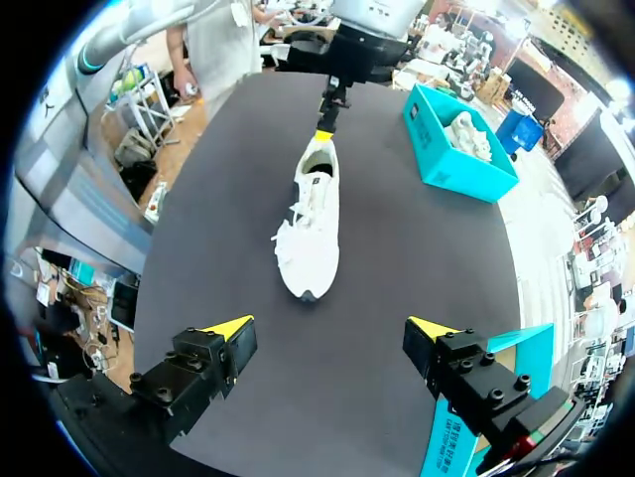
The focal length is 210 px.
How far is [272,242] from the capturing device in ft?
1.263

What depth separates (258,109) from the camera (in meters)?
0.541

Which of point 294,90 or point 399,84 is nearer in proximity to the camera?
point 294,90

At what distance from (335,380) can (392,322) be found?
0.148 meters

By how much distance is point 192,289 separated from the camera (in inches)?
12.86

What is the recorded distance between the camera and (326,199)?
1.098ft

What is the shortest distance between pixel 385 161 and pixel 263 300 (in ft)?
1.459

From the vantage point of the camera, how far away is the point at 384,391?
0.306m

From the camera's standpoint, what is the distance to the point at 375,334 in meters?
0.347

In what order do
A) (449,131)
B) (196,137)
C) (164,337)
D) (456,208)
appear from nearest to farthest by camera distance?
(164,337) < (456,208) < (449,131) < (196,137)

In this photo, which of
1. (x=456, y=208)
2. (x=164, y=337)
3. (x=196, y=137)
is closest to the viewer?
(x=164, y=337)

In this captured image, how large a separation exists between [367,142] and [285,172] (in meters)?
0.252

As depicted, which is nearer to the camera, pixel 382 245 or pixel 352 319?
pixel 352 319

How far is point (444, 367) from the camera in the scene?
62mm

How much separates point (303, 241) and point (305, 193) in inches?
3.15

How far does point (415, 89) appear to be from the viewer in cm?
51.4

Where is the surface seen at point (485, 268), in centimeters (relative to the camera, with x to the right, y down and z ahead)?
(40.2, 6.3, 43.4)

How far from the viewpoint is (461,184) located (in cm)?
47.7

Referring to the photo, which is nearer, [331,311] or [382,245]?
[331,311]

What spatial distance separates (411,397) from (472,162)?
53.7cm

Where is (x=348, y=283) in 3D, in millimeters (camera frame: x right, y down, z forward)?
(32, 72, 377)

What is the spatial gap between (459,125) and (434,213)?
385mm

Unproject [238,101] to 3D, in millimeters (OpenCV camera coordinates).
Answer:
(-326, -500, 555)
